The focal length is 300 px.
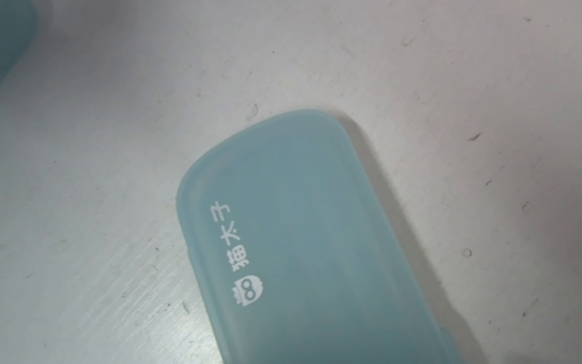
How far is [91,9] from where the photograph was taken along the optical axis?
0.185 meters

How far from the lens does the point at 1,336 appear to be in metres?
0.139

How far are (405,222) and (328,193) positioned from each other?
0.035 meters

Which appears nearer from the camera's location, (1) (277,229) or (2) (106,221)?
(1) (277,229)

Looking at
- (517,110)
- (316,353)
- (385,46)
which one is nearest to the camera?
(316,353)

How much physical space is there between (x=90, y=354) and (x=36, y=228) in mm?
63

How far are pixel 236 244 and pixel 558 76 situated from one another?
0.157m

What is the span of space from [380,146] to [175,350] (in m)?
0.121

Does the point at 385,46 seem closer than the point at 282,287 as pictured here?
No

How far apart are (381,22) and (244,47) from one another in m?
0.068

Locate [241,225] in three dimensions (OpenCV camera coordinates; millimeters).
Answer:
(-20, 18, 125)

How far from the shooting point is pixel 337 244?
11.5cm

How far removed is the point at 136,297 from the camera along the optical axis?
0.132 m

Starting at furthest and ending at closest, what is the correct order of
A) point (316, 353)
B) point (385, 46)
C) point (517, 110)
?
point (385, 46) > point (517, 110) > point (316, 353)

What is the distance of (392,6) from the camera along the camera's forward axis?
0.501 feet

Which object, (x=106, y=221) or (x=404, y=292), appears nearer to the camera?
(x=404, y=292)

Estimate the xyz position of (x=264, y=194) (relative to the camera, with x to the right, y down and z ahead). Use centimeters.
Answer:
(-1.0, 0.6, 12.8)

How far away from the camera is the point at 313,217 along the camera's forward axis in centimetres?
12.1

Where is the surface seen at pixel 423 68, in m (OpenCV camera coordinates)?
(0.062, -0.049, 0.141)

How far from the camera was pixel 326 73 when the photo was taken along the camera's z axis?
0.149 metres

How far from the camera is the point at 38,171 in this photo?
16.0cm

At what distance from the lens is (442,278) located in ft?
0.365

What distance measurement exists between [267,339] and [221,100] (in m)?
0.106
